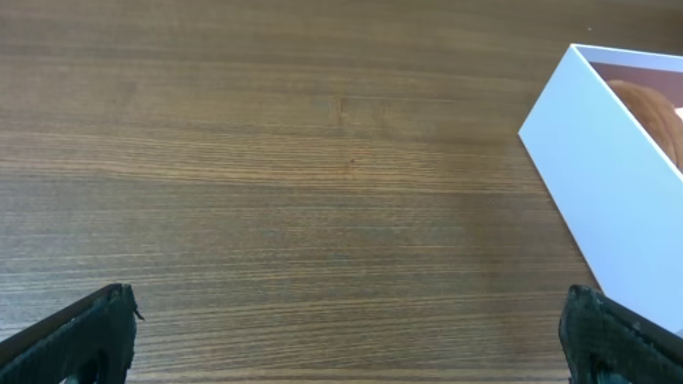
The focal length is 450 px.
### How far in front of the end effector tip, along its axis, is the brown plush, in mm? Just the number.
198

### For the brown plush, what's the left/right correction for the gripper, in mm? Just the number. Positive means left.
-197

